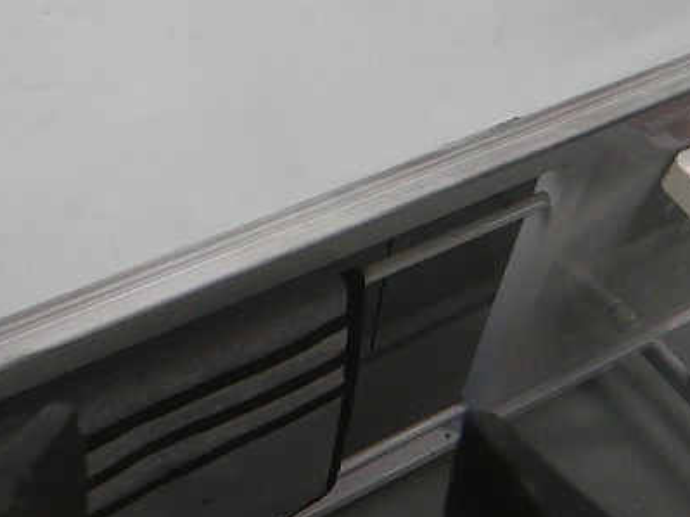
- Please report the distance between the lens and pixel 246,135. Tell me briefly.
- Looks like 0.341m.
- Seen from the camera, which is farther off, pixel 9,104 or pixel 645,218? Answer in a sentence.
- Pixel 645,218 lies farther out.
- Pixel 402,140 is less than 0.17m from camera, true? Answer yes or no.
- No
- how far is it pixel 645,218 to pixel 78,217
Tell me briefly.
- About 0.455m apart.
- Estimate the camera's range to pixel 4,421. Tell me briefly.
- Depth: 0.403m.
